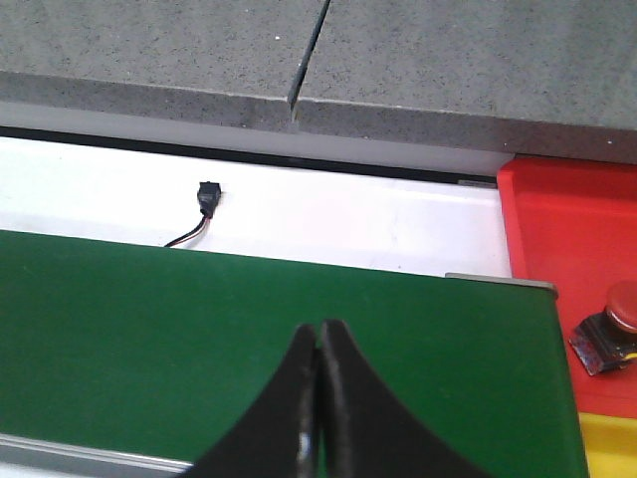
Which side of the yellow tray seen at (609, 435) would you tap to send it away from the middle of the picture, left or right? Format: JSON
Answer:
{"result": "left"}
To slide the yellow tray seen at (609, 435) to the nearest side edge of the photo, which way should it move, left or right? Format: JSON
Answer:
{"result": "right"}
